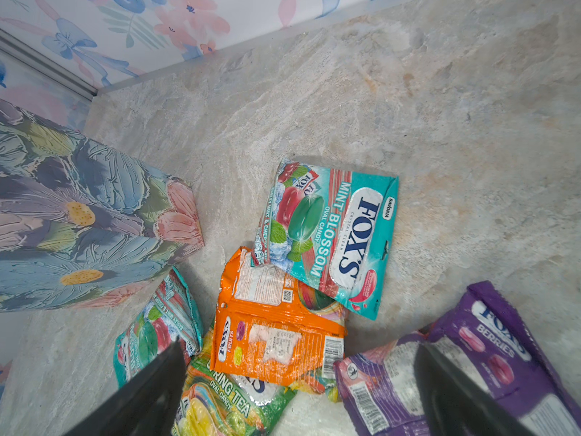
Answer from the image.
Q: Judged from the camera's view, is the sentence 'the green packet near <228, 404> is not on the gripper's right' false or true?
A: true
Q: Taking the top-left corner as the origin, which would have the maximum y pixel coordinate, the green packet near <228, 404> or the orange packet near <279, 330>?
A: the green packet
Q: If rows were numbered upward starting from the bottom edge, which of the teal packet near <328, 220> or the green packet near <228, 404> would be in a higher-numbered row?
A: the teal packet
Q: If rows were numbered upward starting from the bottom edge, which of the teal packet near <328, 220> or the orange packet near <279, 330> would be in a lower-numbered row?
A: the orange packet
